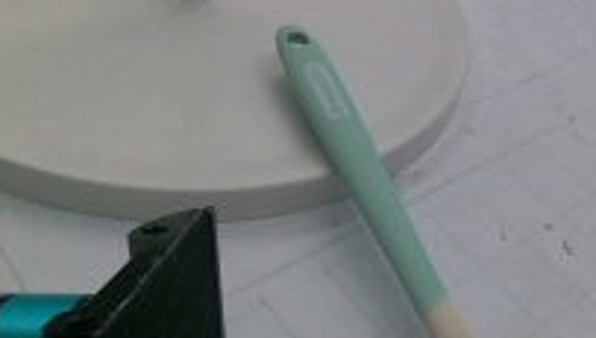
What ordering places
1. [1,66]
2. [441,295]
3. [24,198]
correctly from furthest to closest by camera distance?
[1,66]
[24,198]
[441,295]

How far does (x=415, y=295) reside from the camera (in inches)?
6.17

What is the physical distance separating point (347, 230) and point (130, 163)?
6.3 cm

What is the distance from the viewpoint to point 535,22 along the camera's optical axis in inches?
11.42

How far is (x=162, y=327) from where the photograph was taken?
0.083 metres

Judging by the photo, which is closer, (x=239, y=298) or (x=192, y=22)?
(x=239, y=298)

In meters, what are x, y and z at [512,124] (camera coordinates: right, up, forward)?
(0.080, 0.016, 0.231)

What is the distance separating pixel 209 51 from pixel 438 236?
98 mm

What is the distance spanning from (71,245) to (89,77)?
57 millimetres

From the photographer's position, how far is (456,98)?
0.736 feet

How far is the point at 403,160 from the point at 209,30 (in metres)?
0.082

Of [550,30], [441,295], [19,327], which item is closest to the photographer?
[19,327]

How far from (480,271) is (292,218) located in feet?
0.186

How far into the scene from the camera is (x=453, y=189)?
203mm

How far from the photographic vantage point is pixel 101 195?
0.175 metres

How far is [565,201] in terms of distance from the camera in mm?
204

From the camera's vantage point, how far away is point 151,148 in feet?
0.606

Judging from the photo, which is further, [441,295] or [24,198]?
[24,198]

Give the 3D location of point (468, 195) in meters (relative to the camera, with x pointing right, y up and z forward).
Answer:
(0.055, -0.009, 0.202)

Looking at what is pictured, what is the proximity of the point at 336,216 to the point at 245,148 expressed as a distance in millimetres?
33

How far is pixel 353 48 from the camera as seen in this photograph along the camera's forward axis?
0.767ft

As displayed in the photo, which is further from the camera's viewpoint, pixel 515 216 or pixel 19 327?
pixel 515 216

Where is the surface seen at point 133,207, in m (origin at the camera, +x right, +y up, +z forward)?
(-0.043, -0.011, 0.177)
